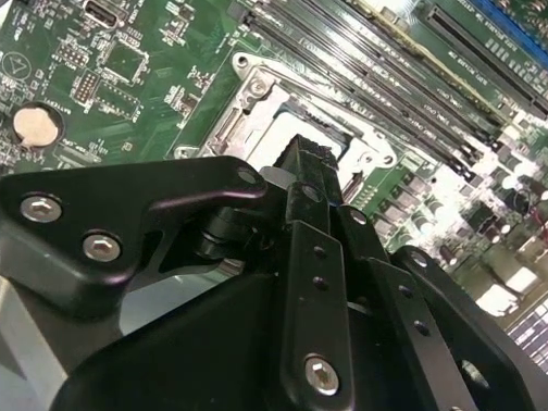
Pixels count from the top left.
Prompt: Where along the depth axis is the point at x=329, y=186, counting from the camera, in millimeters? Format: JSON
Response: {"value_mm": 145}

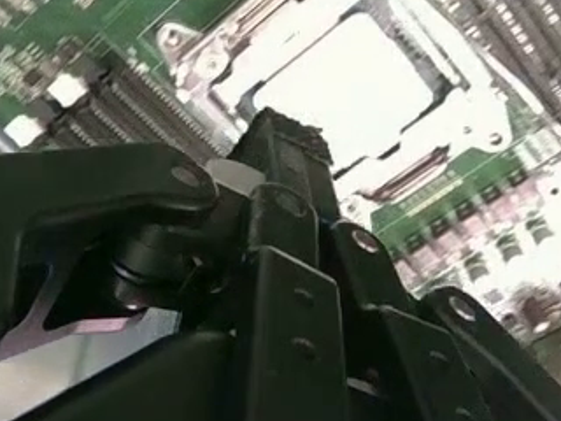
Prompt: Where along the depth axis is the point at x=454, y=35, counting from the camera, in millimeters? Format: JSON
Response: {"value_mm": 211}

